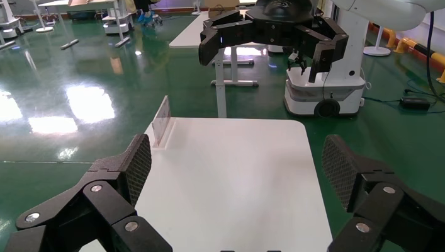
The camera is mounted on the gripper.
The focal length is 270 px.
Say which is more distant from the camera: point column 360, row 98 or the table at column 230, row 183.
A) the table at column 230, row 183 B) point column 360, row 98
B
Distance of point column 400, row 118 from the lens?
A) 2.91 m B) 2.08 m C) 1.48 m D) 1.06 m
B
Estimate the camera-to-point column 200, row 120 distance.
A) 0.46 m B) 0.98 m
B
